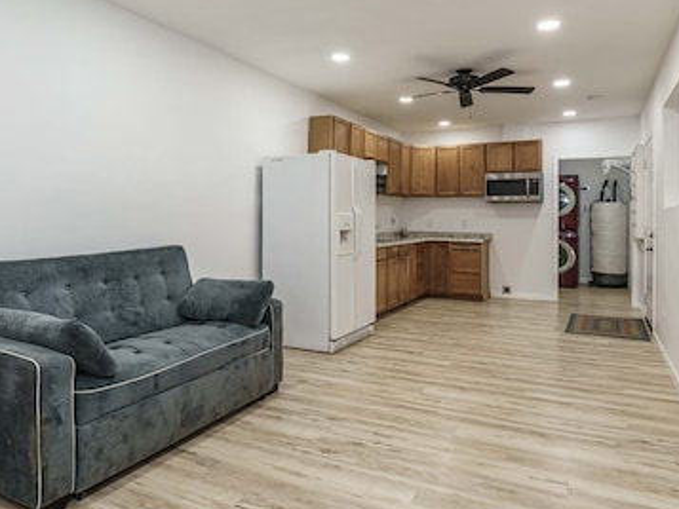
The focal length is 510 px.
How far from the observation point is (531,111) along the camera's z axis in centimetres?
665

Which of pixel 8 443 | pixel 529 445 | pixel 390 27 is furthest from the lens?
pixel 390 27

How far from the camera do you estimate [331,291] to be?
4569 millimetres

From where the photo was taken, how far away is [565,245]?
886 centimetres

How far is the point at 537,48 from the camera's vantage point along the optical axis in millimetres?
4244

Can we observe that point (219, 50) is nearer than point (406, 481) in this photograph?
No

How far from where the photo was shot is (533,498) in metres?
2.28

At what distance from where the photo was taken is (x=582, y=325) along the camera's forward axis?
18.6 ft

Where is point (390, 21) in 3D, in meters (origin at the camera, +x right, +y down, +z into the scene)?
(0.38, -1.72, 3.71)

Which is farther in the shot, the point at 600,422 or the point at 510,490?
the point at 600,422

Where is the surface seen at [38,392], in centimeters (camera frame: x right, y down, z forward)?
(-118, 54, 209)

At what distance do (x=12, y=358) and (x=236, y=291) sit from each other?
4.78 feet

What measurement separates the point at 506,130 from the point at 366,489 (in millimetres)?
6529

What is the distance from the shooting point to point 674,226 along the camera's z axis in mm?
3802

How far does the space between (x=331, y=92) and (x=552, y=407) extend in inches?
161

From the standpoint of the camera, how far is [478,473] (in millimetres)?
2502

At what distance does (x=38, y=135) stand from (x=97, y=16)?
94 centimetres

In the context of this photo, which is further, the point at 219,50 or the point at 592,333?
the point at 592,333

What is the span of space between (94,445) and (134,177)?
1995 mm

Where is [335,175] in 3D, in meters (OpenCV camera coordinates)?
(-0.03, -0.71, 4.56)

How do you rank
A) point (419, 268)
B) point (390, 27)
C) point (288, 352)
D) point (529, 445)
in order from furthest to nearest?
1. point (419, 268)
2. point (288, 352)
3. point (390, 27)
4. point (529, 445)

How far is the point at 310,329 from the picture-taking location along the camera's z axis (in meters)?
4.69

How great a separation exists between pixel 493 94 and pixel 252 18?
314 cm
